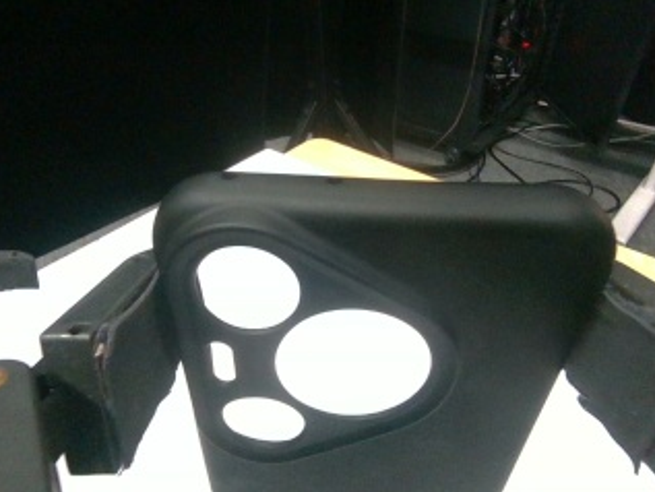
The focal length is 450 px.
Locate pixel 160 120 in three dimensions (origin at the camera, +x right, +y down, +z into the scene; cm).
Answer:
(-45.0, -33.6, 119.3)

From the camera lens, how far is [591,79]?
5.124 ft

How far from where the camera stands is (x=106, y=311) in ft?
0.230

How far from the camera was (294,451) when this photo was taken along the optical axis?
0.095 metres

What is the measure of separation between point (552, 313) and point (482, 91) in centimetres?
164.1

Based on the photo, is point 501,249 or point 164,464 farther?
point 164,464

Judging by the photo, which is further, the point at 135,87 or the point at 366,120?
the point at 366,120

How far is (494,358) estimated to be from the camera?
0.271 ft

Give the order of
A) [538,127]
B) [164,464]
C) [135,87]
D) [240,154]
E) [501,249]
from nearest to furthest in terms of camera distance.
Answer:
[501,249] → [164,464] → [135,87] → [240,154] → [538,127]

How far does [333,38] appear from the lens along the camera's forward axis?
1.415 m

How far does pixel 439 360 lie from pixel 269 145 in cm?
156.3

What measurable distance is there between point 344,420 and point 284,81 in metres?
1.527

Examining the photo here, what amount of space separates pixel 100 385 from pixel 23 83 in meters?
1.084

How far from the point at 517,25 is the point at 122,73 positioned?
1.504m

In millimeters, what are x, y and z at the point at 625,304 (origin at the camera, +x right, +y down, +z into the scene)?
(48, 10, 74)

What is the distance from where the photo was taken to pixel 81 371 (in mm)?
65

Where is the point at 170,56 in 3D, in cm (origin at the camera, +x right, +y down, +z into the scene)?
(-40.3, -48.5, 113.7)

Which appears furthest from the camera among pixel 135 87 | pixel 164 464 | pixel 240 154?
pixel 240 154

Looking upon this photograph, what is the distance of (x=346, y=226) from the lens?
0.072 meters

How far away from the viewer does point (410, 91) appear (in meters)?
1.599

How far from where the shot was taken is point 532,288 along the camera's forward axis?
0.076m

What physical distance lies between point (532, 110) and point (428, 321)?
2270mm
